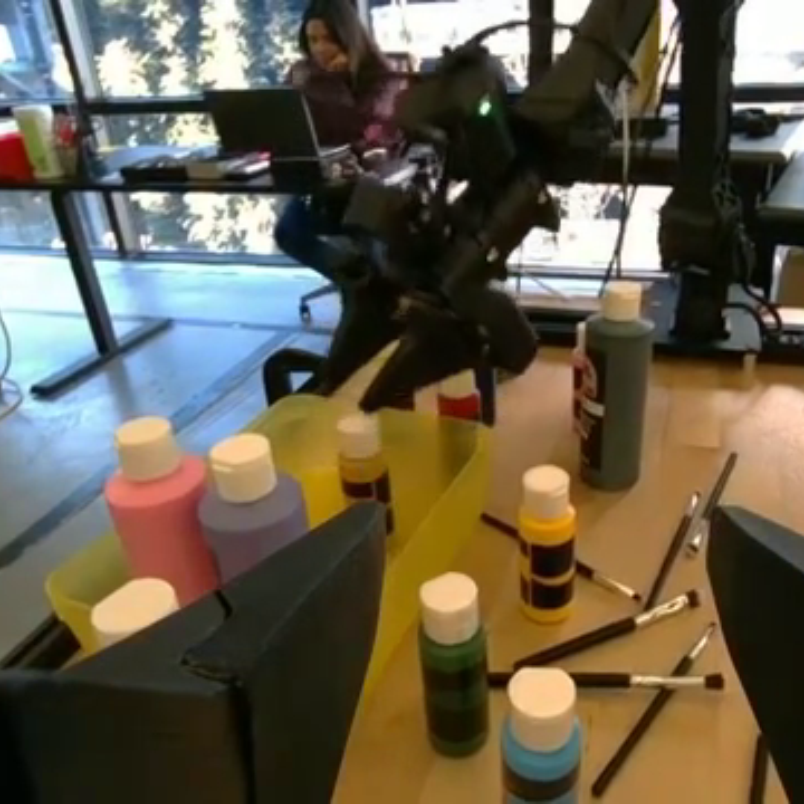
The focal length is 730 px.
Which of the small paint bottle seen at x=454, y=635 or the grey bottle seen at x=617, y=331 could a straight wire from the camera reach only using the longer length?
the grey bottle

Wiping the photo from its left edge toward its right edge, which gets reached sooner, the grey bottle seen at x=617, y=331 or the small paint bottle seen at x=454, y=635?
the small paint bottle

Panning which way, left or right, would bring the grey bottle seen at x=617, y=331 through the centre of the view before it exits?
right

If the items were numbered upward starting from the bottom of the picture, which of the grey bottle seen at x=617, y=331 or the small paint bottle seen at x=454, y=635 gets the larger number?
the grey bottle

